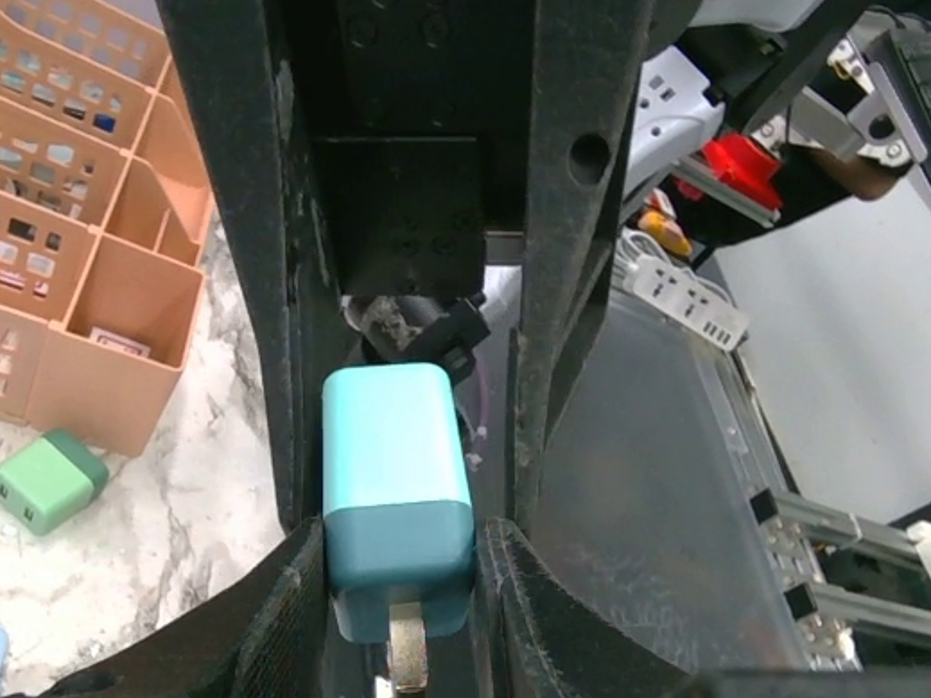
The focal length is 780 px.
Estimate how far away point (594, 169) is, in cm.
14.8
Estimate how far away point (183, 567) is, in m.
0.453
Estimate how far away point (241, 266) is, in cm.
15.7
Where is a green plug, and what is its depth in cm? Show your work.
Position in the image: (51, 478)
Opposite edges: (25, 448), (72, 516)
Apparent size = √((72 - 25)² + (516 - 448)²) = 83 px
Physical size ≈ 4.4 cm
Depth = focal length × physical size / apparent size = 780 × 4.4 / 83 = 41.3 cm
